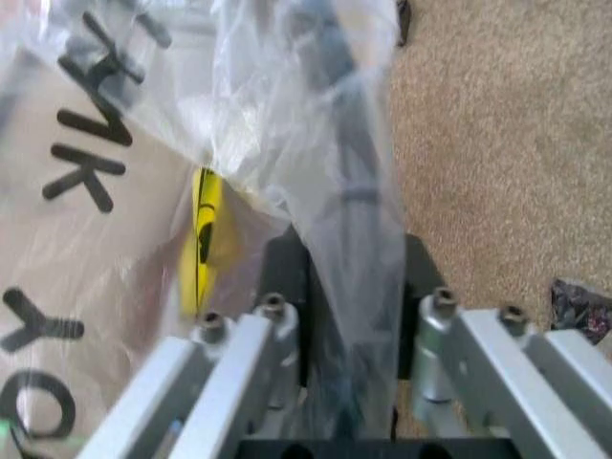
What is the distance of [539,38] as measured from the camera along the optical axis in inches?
12.78

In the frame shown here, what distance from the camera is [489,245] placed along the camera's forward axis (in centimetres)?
30.1

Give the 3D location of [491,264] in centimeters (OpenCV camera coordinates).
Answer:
(18.1, 2.3, 29.7)

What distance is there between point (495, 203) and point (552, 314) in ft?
0.29

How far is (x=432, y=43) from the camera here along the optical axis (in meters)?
0.37

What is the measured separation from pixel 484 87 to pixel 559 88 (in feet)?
0.22

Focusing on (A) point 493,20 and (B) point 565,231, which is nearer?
(B) point 565,231

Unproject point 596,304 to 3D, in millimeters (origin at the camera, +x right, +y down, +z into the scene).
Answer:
(247, 45, 259)

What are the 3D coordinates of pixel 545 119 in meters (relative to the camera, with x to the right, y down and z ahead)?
(0.242, -0.084, 0.306)

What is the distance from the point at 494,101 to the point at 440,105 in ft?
0.18

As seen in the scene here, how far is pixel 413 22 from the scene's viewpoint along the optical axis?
0.39m

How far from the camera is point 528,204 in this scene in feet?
0.97

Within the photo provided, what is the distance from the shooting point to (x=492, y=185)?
312 millimetres

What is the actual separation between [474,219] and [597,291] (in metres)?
0.10

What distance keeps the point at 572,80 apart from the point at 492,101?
6.8cm

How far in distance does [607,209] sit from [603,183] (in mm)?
19

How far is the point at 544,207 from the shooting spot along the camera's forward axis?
29.0 cm

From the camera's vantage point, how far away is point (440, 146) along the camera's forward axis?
34.2 centimetres

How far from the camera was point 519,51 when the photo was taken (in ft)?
1.08

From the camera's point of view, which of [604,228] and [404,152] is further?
[404,152]

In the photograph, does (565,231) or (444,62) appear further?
(444,62)
